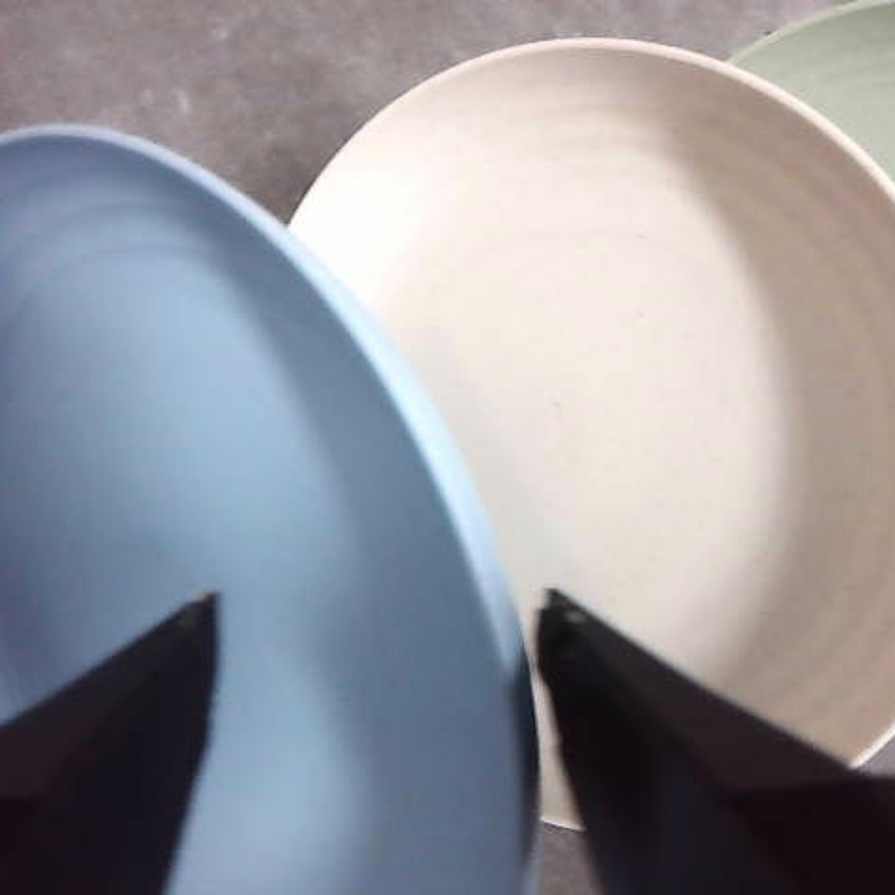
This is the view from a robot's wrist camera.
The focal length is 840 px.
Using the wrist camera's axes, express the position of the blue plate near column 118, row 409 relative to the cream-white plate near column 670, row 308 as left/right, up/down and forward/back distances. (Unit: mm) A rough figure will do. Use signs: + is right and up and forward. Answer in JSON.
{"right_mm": -127, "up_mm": -28, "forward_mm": -46}
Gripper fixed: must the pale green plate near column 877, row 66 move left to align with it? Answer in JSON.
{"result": true}
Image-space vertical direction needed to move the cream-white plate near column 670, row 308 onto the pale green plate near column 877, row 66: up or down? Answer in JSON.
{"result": "up"}
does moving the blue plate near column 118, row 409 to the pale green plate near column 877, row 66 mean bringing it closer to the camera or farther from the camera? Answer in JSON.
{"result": "farther"}
